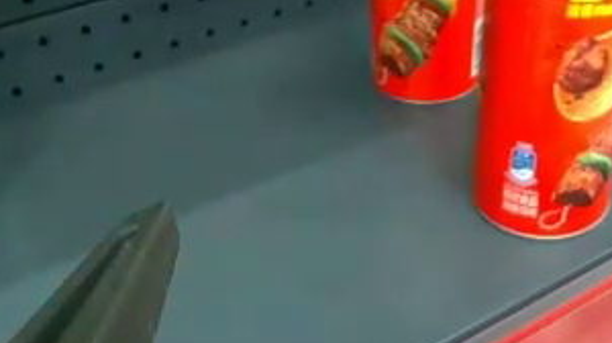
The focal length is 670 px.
- which one closer to camera, the spot at pixel x=402, y=21 or the spot at pixel x=221, y=292?
= spot at pixel x=221, y=292
- Camera-to-shelf near x=247, y=288 range? Report lengths in cm.
= 30.1
- Depth-wise, the spot at pixel x=460, y=243 or the spot at pixel x=229, y=84: which comes first?
= spot at pixel x=460, y=243
